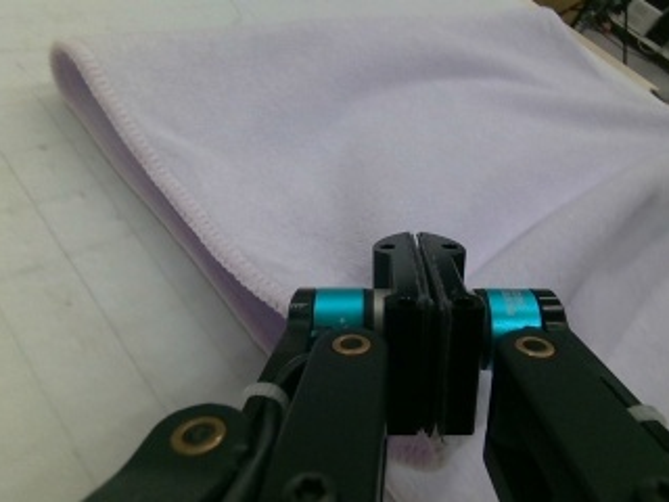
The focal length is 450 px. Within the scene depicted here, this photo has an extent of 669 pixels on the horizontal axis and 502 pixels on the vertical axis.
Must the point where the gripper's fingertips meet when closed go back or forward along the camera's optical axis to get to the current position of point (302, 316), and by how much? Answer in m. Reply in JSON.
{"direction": "back", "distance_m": 0.026}

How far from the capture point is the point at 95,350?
0.402ft

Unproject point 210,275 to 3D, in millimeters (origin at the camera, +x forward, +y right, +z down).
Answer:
(137, -36, 7)

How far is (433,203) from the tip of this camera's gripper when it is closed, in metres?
0.082

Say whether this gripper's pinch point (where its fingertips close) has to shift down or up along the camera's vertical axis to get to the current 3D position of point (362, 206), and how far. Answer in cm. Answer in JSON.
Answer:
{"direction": "up", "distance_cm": 2.4}

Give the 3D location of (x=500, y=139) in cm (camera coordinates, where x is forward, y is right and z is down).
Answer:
(23.0, 8.7, -5.9)

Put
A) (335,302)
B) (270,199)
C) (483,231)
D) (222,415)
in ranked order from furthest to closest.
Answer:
(483,231), (270,199), (335,302), (222,415)

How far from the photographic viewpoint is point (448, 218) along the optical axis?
184 millimetres

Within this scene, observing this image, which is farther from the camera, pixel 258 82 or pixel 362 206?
pixel 258 82

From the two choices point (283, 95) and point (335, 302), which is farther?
point (283, 95)

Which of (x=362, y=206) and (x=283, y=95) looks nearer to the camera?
(x=362, y=206)

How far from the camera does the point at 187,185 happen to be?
146 millimetres

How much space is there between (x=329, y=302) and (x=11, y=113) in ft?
0.489

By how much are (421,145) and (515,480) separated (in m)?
0.165

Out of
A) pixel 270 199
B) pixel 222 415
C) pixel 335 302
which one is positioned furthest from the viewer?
pixel 270 199

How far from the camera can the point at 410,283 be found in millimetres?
87

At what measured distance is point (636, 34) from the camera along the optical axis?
2.561 m

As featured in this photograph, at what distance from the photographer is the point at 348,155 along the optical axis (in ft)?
0.623

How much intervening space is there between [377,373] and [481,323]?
0.98 inches

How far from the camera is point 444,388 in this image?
0.264 feet

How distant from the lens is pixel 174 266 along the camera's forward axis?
14.4cm

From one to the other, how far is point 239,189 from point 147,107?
0.153 feet

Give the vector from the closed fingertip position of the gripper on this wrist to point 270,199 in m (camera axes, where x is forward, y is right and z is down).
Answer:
(0.053, -0.042, -0.025)

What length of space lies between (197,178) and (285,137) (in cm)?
4.8

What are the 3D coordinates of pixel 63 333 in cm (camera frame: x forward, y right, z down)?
(12.3, -7.0, 2.1)

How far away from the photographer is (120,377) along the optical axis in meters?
0.120
